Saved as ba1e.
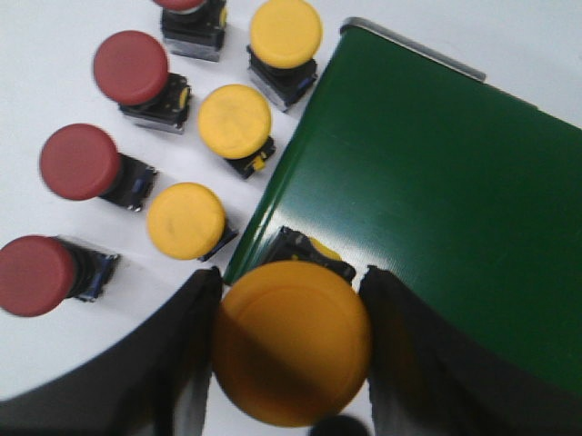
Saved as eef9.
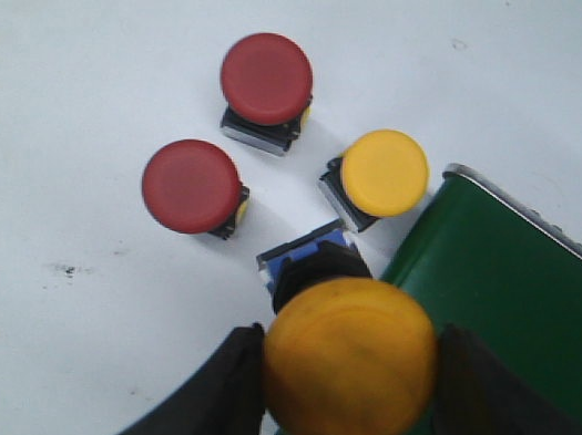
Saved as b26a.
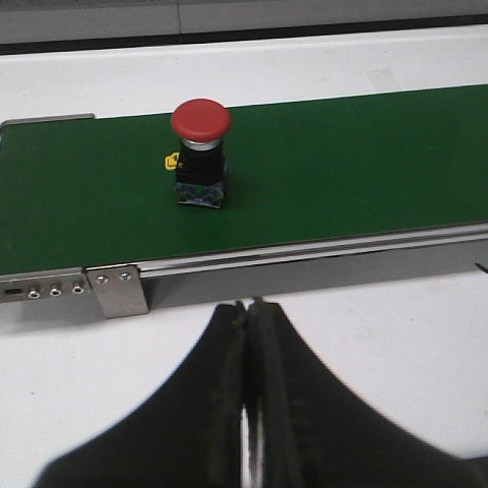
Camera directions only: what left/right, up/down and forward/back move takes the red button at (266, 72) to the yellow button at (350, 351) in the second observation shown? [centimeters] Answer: 3 cm to the right, 9 cm down and 12 cm back
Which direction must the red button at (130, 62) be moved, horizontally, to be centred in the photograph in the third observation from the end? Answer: right
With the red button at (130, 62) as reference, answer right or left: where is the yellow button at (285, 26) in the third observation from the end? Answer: right
